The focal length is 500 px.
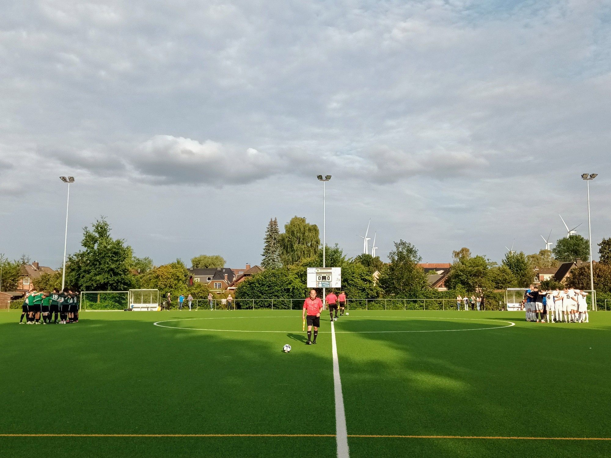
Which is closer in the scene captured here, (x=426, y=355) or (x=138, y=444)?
(x=138, y=444)

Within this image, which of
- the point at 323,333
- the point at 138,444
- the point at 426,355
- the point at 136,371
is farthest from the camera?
the point at 323,333

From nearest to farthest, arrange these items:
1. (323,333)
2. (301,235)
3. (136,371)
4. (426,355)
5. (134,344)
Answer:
(136,371) → (426,355) → (134,344) → (323,333) → (301,235)

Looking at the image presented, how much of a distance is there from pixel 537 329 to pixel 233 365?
1600 cm

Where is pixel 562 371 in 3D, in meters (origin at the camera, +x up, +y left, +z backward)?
(-3.02, -5.45, -10.63)

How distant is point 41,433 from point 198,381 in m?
3.50

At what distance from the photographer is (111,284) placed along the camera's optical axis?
5509 centimetres

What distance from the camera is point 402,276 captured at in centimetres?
5538

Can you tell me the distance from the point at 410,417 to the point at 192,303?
53.5m

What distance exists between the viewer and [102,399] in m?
8.07

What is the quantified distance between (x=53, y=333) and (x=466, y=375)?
17.0 meters

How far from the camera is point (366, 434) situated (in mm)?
6113

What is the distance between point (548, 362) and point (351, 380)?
18.1 feet

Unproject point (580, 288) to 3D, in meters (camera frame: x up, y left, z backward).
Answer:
(-7.92, -36.37, -66.25)

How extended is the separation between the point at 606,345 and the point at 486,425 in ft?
38.6

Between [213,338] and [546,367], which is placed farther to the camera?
[213,338]

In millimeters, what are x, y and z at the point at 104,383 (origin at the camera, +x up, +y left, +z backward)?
(-2906, 3771, -9422)

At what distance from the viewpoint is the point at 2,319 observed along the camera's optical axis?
33594mm

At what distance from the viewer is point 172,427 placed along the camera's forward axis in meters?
6.47

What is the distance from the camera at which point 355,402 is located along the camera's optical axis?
7785mm

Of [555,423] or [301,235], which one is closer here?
[555,423]

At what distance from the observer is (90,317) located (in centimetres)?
3509

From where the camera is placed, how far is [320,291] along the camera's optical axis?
2060 inches
